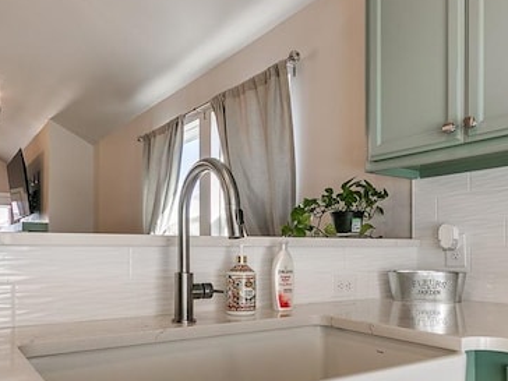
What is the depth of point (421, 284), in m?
1.436
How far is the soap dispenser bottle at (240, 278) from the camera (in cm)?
114.6
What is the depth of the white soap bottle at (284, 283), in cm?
122.9
